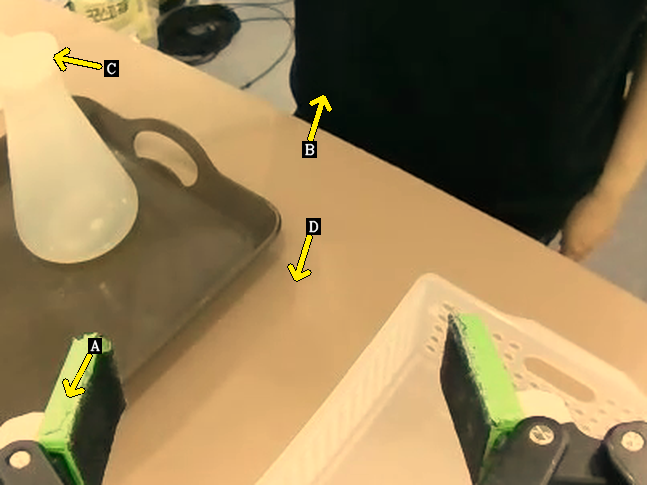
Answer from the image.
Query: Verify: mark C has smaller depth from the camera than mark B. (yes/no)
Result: yes
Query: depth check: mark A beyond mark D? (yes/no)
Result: no
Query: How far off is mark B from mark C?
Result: about 0.305 metres
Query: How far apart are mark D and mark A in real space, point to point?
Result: about 0.335 metres
